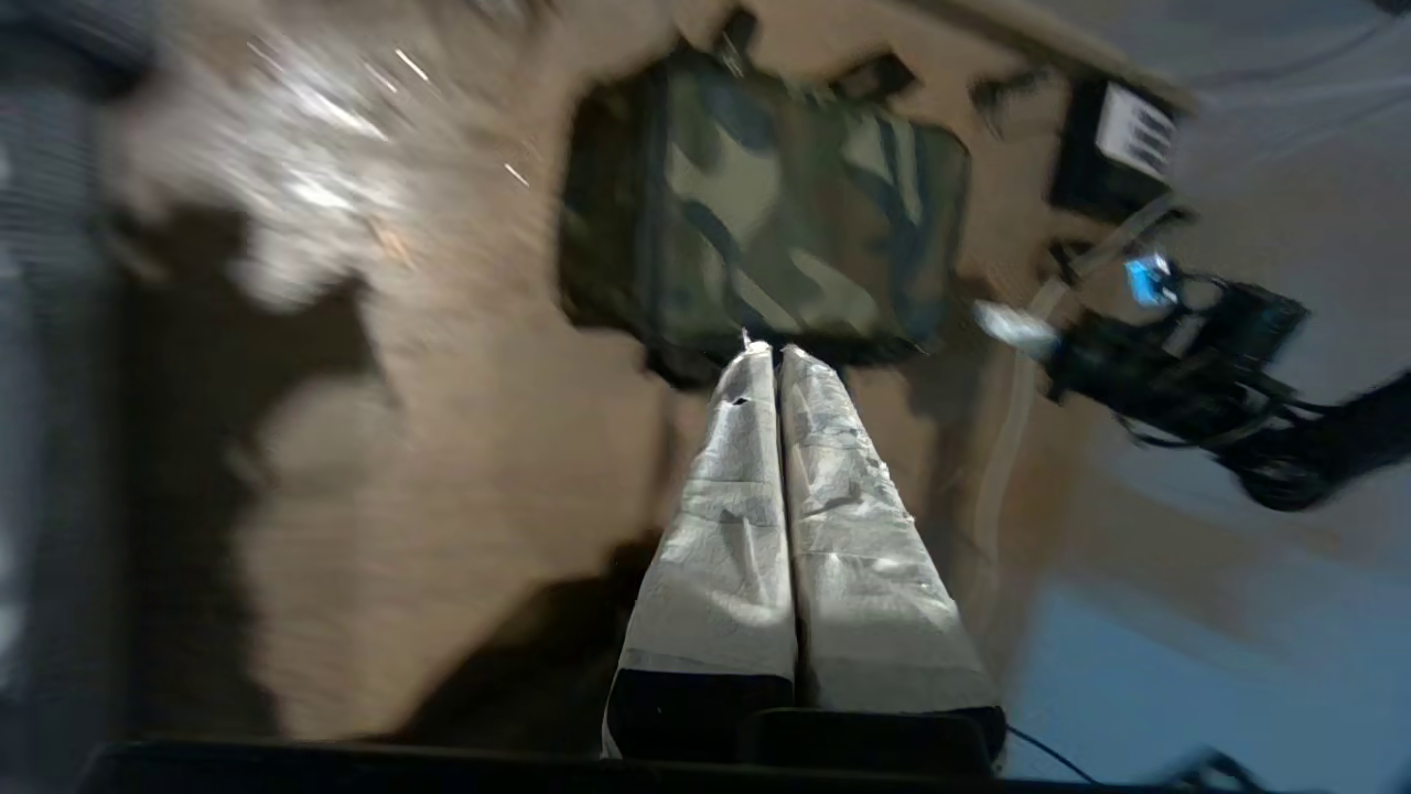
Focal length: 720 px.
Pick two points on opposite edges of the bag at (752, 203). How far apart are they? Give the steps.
Real span ≈ 35.7 cm
Opposite edges: (567, 175), (959, 235)
Span in the image = √((959 − 567)² + (235 − 175)²) = 397 px
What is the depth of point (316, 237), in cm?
55.1
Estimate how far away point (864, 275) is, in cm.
61.4
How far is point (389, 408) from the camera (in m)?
0.60
